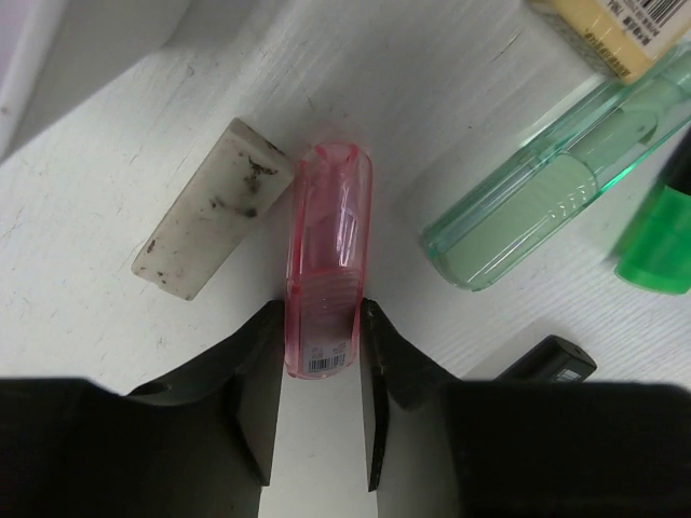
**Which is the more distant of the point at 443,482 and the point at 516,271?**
I think the point at 516,271.

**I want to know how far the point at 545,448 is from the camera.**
Roughly 3.1 cm from the viewpoint.

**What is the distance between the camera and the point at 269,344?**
Roughly 10.6 cm.

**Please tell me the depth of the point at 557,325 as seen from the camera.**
It's about 16.4 cm away.

